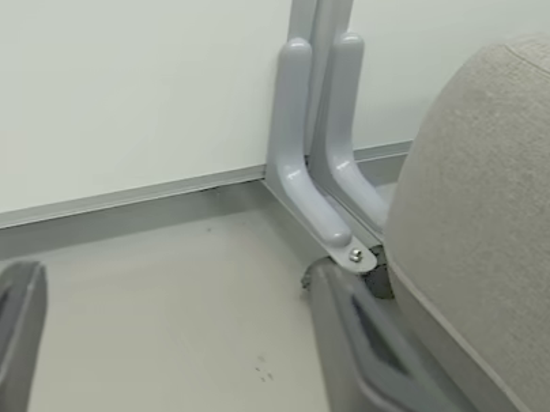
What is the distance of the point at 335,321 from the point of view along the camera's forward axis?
3.93 inches

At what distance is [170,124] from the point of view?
0.740 metres

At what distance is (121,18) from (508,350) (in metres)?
0.449

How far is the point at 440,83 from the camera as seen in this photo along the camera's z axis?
89.5 cm

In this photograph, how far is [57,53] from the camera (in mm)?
633

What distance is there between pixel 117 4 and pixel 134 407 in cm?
38.4

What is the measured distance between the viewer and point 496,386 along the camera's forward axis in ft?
1.770

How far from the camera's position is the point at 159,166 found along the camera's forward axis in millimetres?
760

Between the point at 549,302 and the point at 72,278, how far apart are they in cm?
48.0

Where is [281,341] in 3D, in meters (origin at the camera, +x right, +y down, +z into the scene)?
(0.007, 0.141, 0.695)

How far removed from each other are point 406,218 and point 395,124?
1.011 feet

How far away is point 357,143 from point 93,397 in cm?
47.0

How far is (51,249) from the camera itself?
76.3 centimetres

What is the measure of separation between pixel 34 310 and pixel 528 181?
45.0 cm

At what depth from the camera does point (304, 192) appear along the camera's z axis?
2.607 ft

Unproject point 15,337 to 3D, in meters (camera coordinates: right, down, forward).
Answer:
(-0.034, 0.017, 0.083)

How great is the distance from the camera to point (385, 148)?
91.5 centimetres

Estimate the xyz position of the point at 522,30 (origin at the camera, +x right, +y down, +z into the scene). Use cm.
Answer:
(19.1, -13.7, 57.1)
